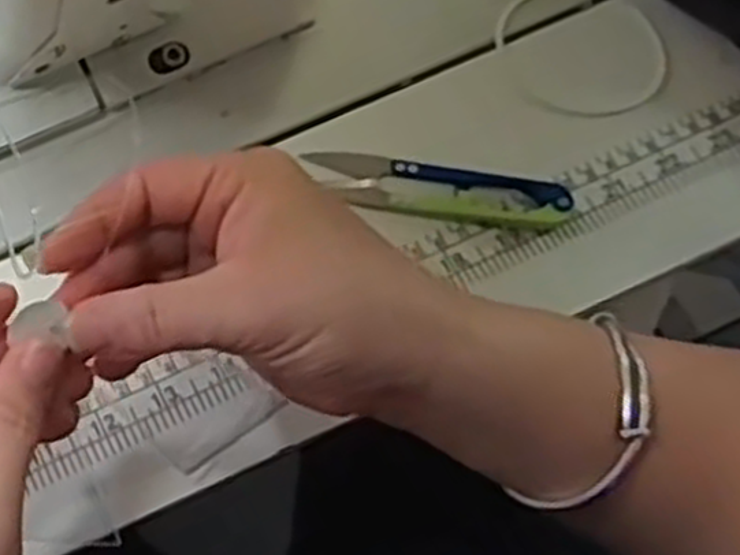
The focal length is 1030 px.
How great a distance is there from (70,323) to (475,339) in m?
0.119

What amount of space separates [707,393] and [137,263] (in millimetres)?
182

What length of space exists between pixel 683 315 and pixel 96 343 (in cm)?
90.7

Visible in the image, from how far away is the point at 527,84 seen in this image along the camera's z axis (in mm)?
476

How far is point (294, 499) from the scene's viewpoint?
0.663 meters

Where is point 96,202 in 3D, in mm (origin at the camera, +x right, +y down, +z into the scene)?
(-84, -22, 313)

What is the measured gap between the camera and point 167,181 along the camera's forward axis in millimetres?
320

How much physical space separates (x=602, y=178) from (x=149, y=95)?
18.8cm

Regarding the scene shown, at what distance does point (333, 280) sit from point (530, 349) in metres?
0.065

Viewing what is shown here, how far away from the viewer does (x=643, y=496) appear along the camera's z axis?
37.3 cm

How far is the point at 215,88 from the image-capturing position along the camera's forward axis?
1.432ft

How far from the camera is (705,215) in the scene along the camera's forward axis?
484mm

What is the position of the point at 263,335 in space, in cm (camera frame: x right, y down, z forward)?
(-3.2, 1.7, 30.8)

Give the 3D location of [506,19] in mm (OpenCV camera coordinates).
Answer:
(55, -112, 475)

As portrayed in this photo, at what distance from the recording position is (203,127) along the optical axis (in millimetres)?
434

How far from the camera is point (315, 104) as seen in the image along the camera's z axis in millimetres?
453

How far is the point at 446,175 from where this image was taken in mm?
449
